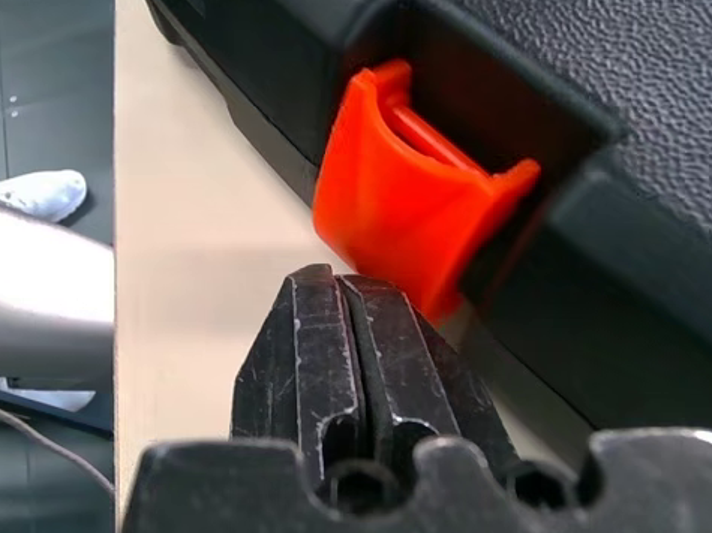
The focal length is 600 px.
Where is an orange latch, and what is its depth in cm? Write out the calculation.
Location: (415, 199)
Opposite edges: (332, 132), (488, 239)
Apparent span = sqrt((488 - 332)^2 + (239 - 132)^2) = 189 px
True span ≈ 2.7 cm
Distance from the camera = focal length * true span / apparent span = 600 * 2.7 / 189 = 8.6 cm
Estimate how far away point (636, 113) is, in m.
0.073
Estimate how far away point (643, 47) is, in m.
0.077
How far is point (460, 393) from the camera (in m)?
0.067
